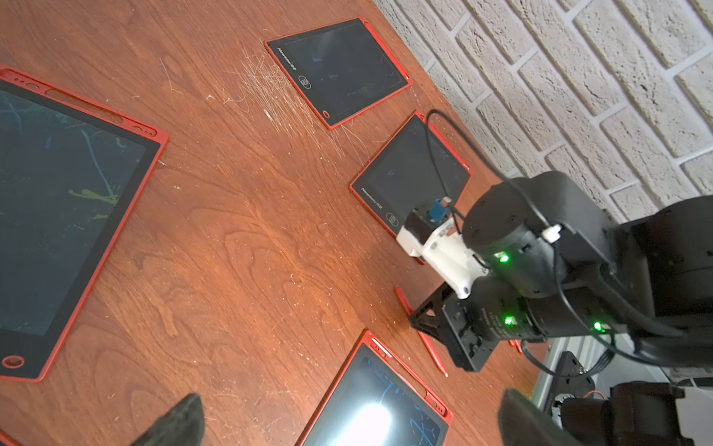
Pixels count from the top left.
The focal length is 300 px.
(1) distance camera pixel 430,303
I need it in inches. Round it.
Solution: 13 inches
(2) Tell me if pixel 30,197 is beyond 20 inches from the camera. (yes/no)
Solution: No
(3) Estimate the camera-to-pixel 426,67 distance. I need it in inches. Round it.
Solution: 24 inches
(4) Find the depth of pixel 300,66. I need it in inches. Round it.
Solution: 17 inches
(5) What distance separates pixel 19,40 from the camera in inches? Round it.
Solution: 11 inches
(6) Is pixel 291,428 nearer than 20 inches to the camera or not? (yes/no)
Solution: Yes
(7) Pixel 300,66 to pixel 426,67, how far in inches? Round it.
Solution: 12 inches
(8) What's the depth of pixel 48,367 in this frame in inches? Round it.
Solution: 8 inches
